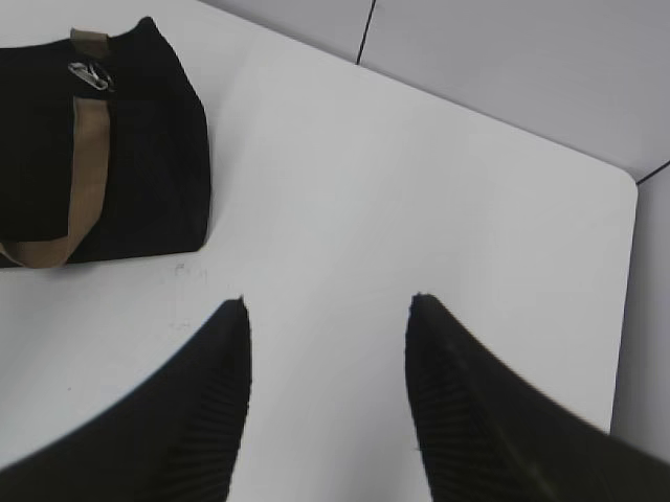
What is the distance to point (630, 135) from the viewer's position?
62.7 cm

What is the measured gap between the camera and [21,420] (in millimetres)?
453

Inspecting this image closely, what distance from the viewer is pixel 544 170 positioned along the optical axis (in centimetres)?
62.2

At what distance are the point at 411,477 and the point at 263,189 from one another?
323mm

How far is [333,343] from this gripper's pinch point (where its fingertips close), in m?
0.403

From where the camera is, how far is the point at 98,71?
0.381 meters

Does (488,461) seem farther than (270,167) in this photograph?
No

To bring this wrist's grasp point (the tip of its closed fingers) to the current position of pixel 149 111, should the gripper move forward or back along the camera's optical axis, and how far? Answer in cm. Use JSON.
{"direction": "forward", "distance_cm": 25.8}

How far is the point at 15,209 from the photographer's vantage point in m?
0.423

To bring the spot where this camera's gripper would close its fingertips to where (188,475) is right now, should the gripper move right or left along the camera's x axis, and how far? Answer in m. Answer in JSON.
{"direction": "left", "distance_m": 0.019}

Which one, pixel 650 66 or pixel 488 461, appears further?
pixel 650 66

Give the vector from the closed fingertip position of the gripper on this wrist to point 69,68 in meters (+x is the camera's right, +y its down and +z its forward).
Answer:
(-0.190, -0.142, 0.248)

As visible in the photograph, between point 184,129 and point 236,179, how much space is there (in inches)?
4.36

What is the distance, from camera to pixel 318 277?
536 mm

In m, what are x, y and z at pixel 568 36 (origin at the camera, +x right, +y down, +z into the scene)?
(0.239, -0.202, 0.535)

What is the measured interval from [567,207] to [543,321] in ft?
0.477

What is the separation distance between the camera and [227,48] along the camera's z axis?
61.7 cm

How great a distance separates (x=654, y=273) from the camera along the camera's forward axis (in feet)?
1.987

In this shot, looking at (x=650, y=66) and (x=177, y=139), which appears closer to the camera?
(x=177, y=139)

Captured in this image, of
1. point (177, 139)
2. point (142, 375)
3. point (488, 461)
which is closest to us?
point (488, 461)

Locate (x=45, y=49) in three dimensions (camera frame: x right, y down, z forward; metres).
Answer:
(-0.213, -0.133, 0.377)

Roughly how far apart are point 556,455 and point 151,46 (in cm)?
41.7

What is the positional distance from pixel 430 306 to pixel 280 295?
42.2 cm

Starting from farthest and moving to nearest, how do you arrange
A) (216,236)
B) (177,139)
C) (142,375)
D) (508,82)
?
(508,82) → (216,236) → (142,375) → (177,139)

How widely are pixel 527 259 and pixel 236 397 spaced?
1.739 ft

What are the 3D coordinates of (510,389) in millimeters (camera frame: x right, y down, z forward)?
(27, 25, 81)

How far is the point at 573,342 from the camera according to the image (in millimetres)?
552
